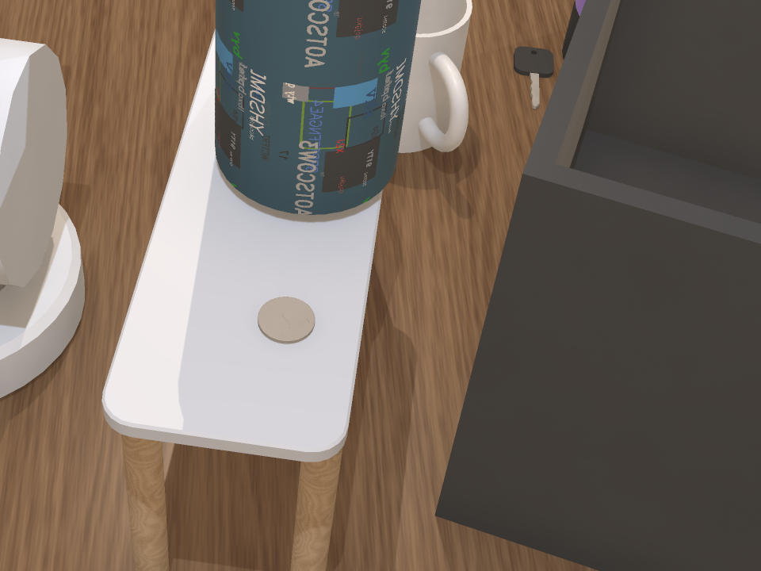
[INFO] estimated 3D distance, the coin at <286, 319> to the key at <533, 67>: 0.403 m
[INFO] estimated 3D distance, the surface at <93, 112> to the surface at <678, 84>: 0.340 m
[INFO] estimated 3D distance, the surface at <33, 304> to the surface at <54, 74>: 0.109 m
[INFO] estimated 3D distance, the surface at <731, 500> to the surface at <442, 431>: 0.155 m
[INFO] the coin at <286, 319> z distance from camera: 0.449 m
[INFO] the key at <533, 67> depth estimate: 0.799 m
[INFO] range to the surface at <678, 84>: 0.721 m
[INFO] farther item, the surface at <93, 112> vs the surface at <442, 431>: The surface at <93, 112>
